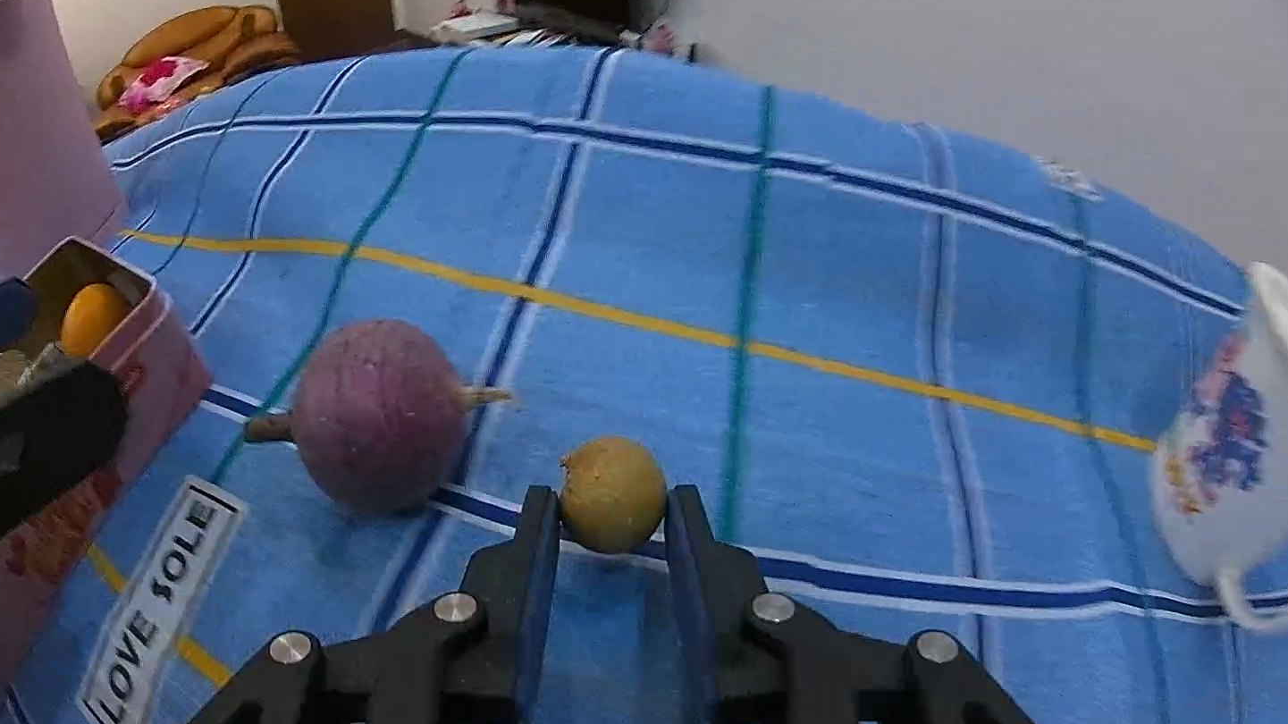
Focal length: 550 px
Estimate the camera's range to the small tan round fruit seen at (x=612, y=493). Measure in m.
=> ~0.112 metres
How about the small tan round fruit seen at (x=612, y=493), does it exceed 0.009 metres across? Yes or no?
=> yes
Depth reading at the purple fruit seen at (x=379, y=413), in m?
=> ~0.116 metres
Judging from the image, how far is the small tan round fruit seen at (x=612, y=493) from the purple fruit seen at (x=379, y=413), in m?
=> ~0.055 metres
